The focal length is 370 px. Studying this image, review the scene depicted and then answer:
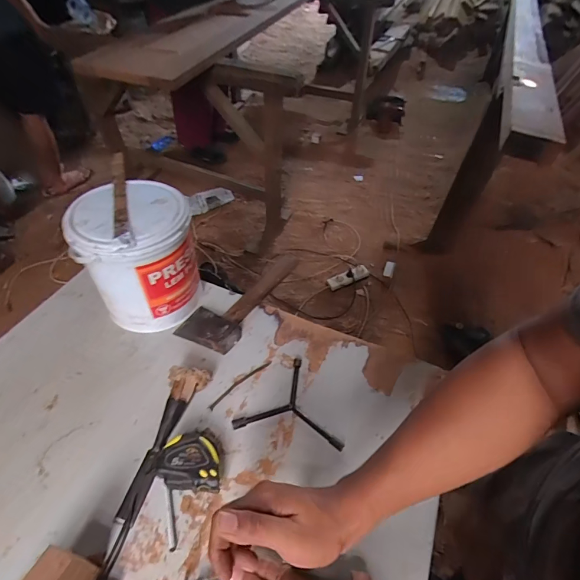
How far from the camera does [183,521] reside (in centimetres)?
46.0

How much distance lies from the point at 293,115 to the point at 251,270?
47.40 inches

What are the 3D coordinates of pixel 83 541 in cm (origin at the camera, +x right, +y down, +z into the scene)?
(-24.6, 30.0, 43.8)

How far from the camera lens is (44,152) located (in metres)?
1.749

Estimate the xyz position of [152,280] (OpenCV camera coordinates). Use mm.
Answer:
(-211, -14, 562)

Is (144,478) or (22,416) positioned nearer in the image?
(144,478)

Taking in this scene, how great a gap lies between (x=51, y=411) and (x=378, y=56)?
2473 mm

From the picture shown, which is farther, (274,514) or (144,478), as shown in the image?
(144,478)

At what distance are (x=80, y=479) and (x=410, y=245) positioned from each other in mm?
1529

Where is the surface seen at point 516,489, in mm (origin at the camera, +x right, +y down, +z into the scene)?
(302, 266, 490)

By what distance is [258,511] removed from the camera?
12.63 inches

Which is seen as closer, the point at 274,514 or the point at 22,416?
the point at 274,514

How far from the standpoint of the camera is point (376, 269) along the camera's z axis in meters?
1.701

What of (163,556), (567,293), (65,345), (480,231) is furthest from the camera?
(480,231)

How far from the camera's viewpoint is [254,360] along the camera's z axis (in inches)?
24.78

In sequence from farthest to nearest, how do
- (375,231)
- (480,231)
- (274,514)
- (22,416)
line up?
1. (375,231)
2. (480,231)
3. (22,416)
4. (274,514)

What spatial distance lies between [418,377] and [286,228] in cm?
136.2

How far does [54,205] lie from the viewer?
1989 millimetres

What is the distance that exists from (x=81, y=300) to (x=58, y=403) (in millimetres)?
209

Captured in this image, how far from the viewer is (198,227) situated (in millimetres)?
1967

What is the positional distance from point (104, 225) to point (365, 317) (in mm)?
1240

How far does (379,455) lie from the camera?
1.222ft

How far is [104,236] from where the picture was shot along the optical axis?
0.506 meters
